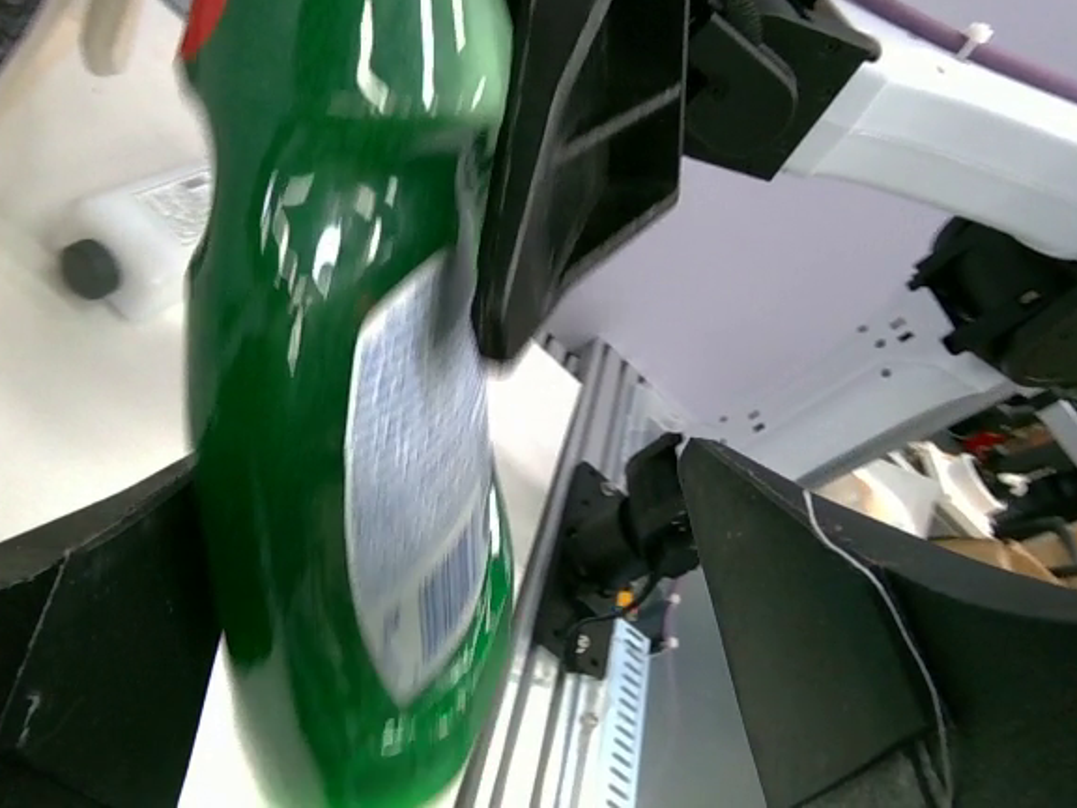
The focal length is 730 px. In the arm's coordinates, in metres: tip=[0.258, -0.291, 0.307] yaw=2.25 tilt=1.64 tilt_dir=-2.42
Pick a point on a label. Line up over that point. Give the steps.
Label: pixel (427, 470)
Where the gripper would land: (58, 788)
Error right in the image: about -0.018 m (measured in the arm's xy plane; from this camera angle, the point appears right of the landing spot)
Error up in the image: about -0.018 m (measured in the arm's xy plane; from this camera angle, the point appears above the landing spot)
Image right, in the arm's axes = (cos(yaw), sin(yaw)) = (cos(2.25), sin(2.25)) = (-0.628, 0.778)
Image up, in the arm's axes = (-sin(yaw), cos(yaw)) = (-0.778, -0.628)
Move = error right * image right + error up * image up = -0.018 * (-0.628, 0.778) + (-0.018) * (-0.778, -0.628) = (0.025, -0.003) m
Target = tip + move = (0.258, -0.291) + (0.025, -0.003) = (0.283, -0.294) m
Length of the move = sqrt(0.025^2 + (-0.003)^2) = 0.025 m
Lined up before moving (within 0.02 m)? 0.025 >= 0.02, so no
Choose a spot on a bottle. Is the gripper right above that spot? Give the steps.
Bottle: pixel (350, 343)
Where the gripper would land: (58, 788)
Error right in the image: about -0.042 m (measured in the arm's xy plane; from this camera angle, the point appears right of the landing spot)
Error up in the image: about -0.016 m (measured in the arm's xy plane; from this camera angle, the point appears above the landing spot)
Image right, in the arm's axes = (cos(yaw), sin(yaw)) = (cos(2.25), sin(2.25)) = (-0.628, 0.778)
Image up, in the arm's axes = (-sin(yaw), cos(yaw)) = (-0.778, -0.628)
Move = error right * image right + error up * image up = -0.042 * (-0.628, 0.778) + (-0.016) * (-0.778, -0.628) = (0.039, -0.023) m
Target = tip + move = (0.258, -0.291) + (0.039, -0.023) = (0.297, -0.314) m
Length of the move = sqrt(0.039^2 + (-0.023)^2) = 0.045 m
Lined up (within 0.02 m)? 0.045 >= 0.02, so no
